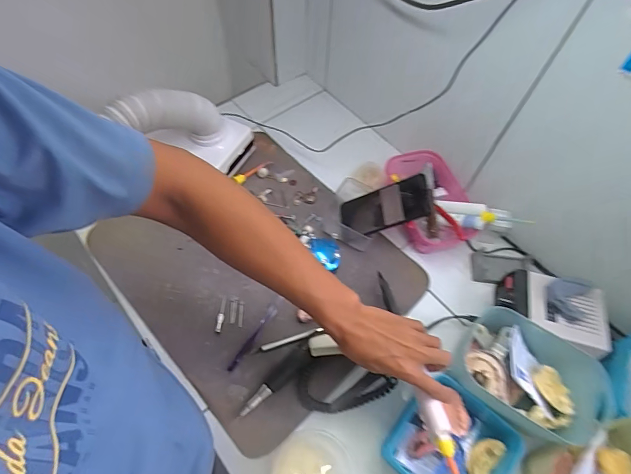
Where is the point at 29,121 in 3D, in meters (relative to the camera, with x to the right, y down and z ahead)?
(-0.173, -0.070, 0.226)

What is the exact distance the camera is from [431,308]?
0.616 meters

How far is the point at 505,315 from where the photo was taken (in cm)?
49.8

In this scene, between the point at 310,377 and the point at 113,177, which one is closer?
the point at 113,177

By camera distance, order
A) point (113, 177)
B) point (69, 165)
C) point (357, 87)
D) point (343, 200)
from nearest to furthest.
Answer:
point (69, 165) → point (113, 177) → point (343, 200) → point (357, 87)

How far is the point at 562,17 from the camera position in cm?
40.6

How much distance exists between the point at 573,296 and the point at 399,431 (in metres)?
0.316

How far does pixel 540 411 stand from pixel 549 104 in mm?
408

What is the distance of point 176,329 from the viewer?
57.4 cm

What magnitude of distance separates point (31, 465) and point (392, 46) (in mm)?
830

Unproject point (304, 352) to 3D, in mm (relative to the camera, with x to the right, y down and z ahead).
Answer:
(-16, 168, 537)

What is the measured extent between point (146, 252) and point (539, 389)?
0.622 metres

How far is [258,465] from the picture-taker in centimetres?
48.8

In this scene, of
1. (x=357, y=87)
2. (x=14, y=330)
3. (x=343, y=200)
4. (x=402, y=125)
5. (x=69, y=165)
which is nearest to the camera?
(x=14, y=330)

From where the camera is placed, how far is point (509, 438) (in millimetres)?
484

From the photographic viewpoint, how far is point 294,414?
0.518 meters

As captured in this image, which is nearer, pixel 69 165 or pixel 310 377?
pixel 69 165

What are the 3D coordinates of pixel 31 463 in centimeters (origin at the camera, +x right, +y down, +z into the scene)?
(-16.5, 13.2, 21.8)

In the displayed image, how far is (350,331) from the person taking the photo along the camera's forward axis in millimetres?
419

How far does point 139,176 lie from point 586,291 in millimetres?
588

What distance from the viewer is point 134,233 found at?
0.648 metres

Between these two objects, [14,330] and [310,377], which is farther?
[310,377]

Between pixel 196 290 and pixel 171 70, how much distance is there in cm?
93.8
